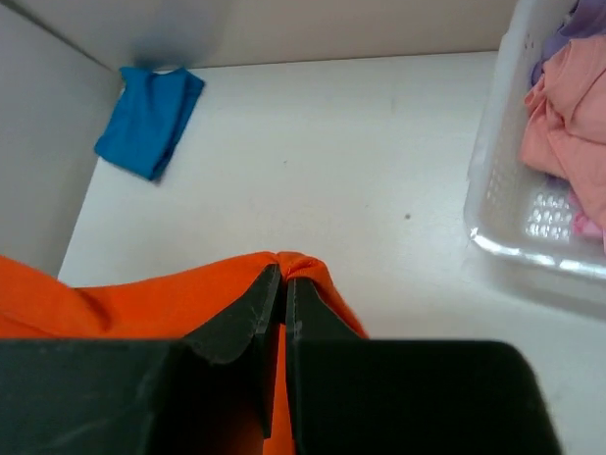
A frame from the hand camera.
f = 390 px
Query: how far is the basket near (498,204) from the point near (150,116) in real life
In metres, please. Reply in plain English.
Result: Between the point near (150,116) and the basket near (498,204), the distance is 0.64 m.
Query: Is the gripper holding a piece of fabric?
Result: Yes, the gripper is pinching a piece of fabric.
Query: What distance is the spot at pixel (115,212) from the camera at? In metres, please. Reply in plain English.
Result: The camera is separated from the spot at pixel (115,212) by 0.77 m.
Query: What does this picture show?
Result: A black gripper holds an orange cloth above a white surface, with a folded blue cloth at the upper left and a white plastic basket of pink and purple fabric at the right.
Query: The spot at pixel (115,212) is how far from the spot at pixel (420,315)? In metres, please. Reply in plain English.
Result: From the spot at pixel (420,315) to the spot at pixel (115,212) it is 0.63 m.
Query: which is nearer, the basket near (498,204) or the point near (150,116)
Reply in plain English.
Result: Of the basket near (498,204) and the point near (150,116), the one in front from the camera's view is the basket.
